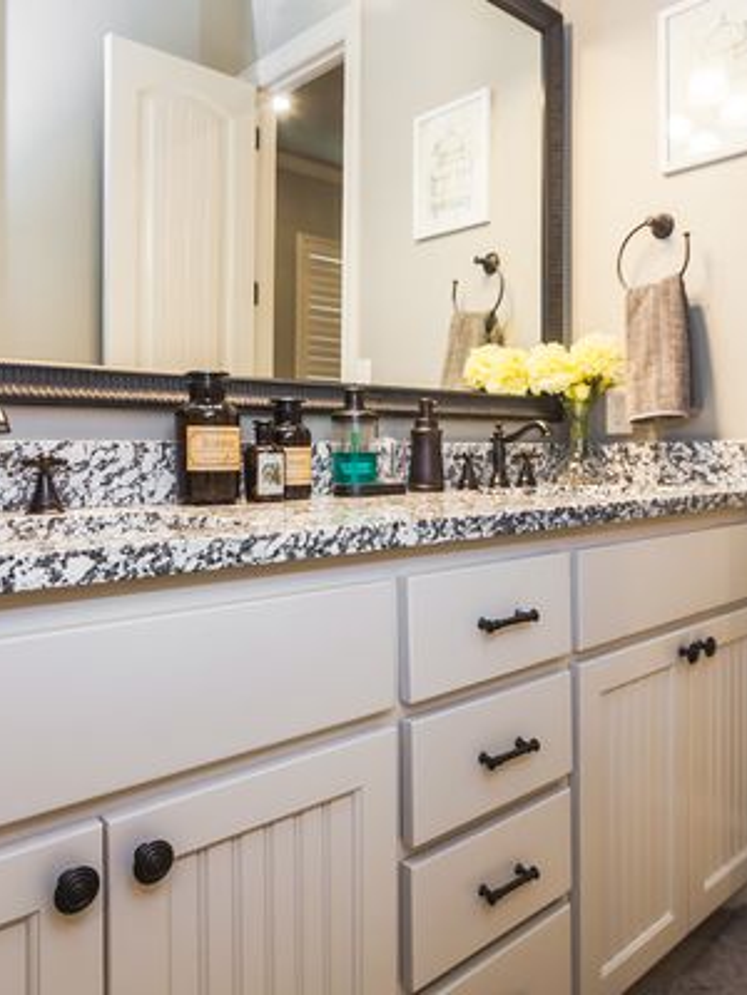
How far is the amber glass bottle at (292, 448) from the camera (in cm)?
130.5
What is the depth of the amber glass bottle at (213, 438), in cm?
118.1
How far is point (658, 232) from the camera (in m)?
1.717
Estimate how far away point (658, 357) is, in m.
1.655
